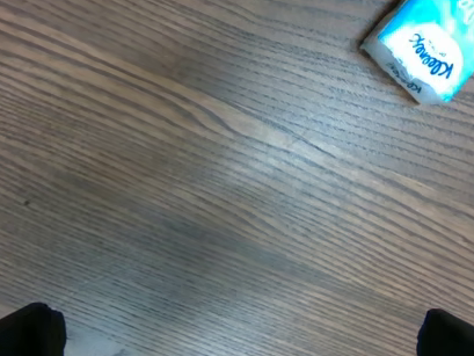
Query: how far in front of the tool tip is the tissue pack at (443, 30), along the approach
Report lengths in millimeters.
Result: 133
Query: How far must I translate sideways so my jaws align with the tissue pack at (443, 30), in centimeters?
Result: right by 10.3
